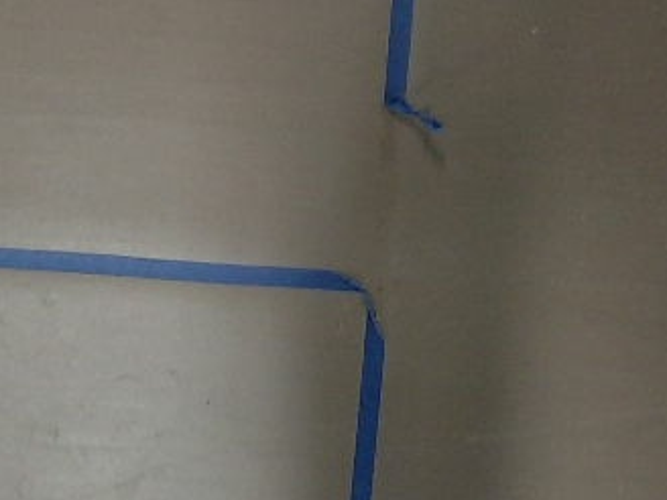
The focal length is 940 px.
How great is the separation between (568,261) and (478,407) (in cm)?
8.2

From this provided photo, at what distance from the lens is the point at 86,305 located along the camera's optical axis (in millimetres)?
447

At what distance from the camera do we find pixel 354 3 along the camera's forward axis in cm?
43.5

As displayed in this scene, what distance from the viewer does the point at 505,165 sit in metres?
0.450

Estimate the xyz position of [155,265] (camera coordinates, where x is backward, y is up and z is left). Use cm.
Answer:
(-44.7, -0.7, 8.5)

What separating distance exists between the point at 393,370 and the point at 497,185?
101 millimetres

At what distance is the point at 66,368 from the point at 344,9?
0.712 feet

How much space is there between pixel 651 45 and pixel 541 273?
0.117 metres

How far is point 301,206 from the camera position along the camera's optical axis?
0.447 meters

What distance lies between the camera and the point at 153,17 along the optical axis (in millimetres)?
430

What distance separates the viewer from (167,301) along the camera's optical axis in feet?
1.473

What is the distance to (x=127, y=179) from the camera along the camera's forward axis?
0.440 m

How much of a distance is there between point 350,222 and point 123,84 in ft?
0.411

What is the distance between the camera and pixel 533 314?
461 mm

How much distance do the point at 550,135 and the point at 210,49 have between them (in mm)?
164

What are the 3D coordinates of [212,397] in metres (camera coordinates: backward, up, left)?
(-0.457, -0.072, 0.059)

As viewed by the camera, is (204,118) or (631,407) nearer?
(204,118)

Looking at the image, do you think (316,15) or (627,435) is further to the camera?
(627,435)

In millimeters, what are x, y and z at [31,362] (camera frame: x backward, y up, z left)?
(-449, -55, 146)

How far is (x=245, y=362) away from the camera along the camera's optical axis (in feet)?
1.494
